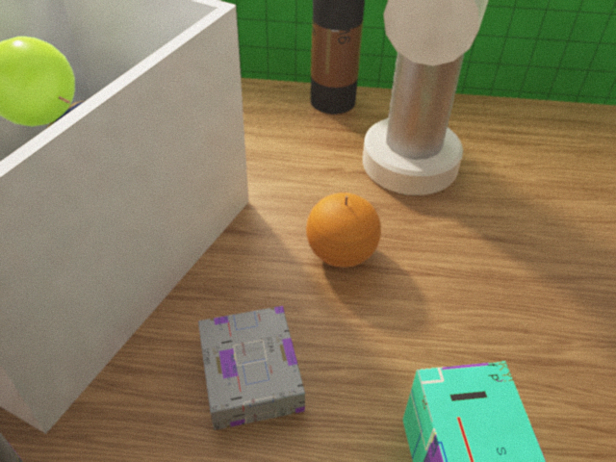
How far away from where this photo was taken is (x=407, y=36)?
53.9 centimetres

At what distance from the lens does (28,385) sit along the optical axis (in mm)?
420

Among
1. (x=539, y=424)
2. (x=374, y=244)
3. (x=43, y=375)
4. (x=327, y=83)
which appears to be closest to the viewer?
(x=43, y=375)

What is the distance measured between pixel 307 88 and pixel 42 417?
52.8 centimetres

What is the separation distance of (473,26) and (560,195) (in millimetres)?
247

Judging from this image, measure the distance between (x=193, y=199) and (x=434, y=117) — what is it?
0.850 ft

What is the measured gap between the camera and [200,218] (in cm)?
56.2

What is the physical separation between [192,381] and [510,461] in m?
0.254

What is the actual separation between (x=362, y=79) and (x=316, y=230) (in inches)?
21.30

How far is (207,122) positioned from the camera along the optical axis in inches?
20.20

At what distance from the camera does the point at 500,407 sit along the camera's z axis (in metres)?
0.399

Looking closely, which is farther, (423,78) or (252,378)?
(423,78)

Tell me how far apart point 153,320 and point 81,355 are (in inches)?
3.21

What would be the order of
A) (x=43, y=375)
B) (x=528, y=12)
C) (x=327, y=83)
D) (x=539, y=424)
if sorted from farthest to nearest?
(x=528, y=12) → (x=327, y=83) → (x=539, y=424) → (x=43, y=375)

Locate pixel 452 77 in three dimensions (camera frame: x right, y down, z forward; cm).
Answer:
(14.2, -15.1, 58.3)

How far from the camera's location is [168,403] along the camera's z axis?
0.479 m

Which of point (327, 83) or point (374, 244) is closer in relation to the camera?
point (374, 244)

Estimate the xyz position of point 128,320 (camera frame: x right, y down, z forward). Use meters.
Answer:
(-0.154, 0.076, 0.509)

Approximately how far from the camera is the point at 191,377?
49.5cm

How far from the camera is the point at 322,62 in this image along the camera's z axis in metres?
0.716

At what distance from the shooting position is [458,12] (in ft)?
1.670

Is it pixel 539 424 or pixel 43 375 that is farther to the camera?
pixel 539 424

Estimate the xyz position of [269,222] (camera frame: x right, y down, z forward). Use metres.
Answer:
(-0.040, -0.009, 0.624)
